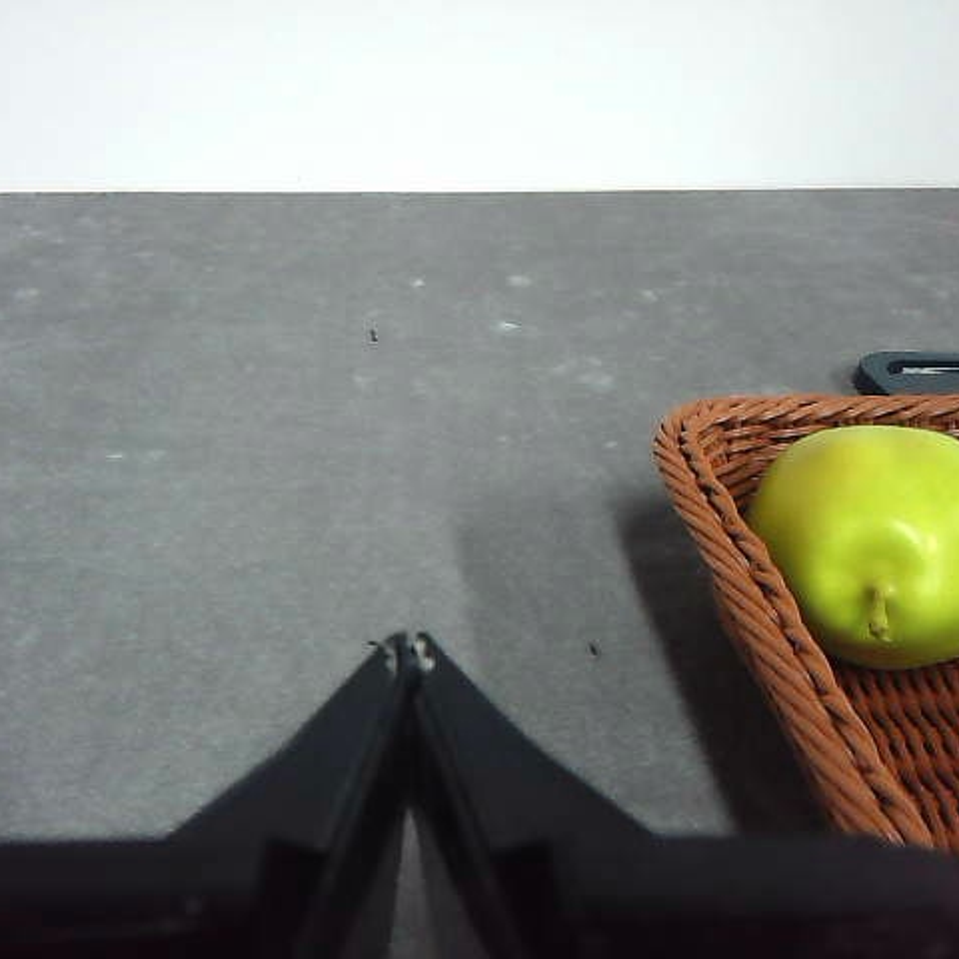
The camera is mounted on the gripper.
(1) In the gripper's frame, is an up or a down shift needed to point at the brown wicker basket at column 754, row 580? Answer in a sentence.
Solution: It's down in the gripper's frame.
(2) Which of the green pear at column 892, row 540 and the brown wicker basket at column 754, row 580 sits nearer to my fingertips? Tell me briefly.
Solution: Looks like the brown wicker basket.
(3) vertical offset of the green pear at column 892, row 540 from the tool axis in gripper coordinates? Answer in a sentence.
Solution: Move the gripper 2.4 cm down.
